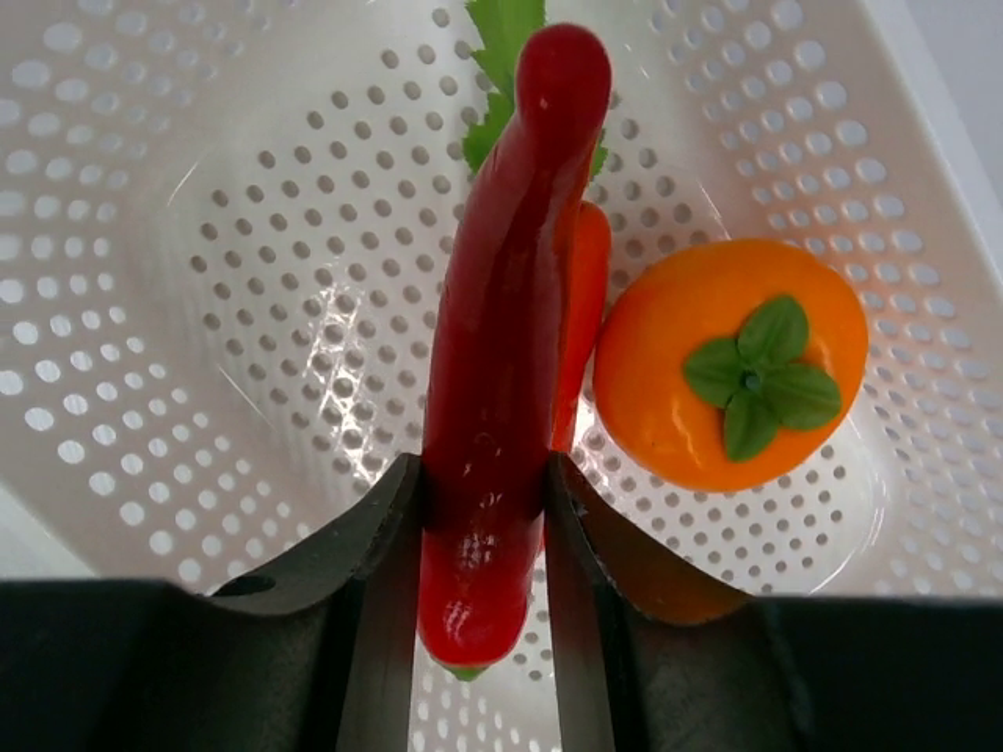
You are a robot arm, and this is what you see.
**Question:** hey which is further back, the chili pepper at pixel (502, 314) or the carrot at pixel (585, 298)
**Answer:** That would be the carrot.

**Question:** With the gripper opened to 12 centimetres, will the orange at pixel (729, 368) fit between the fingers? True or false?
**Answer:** True

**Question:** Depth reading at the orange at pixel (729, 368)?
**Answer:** The camera is 18.0 centimetres from the orange at pixel (729, 368).

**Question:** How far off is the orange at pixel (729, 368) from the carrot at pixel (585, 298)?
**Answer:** Roughly 4.8 centimetres.

